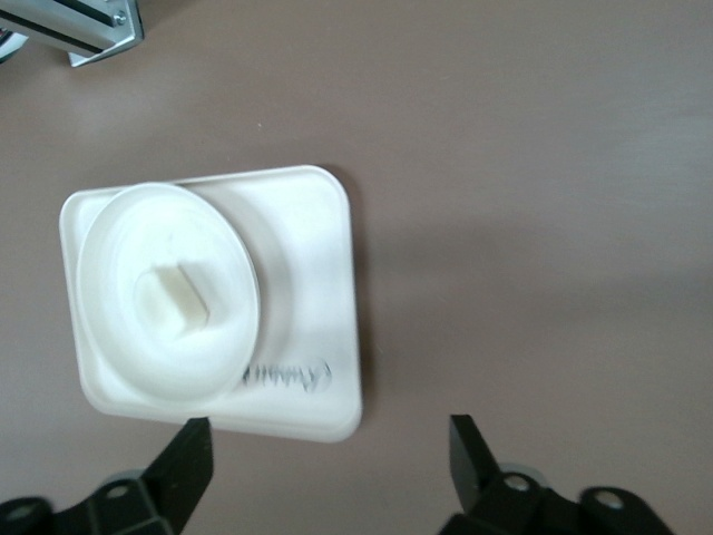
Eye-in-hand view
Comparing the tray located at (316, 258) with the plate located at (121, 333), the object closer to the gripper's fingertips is the tray.
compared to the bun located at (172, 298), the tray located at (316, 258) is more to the right in this shot.
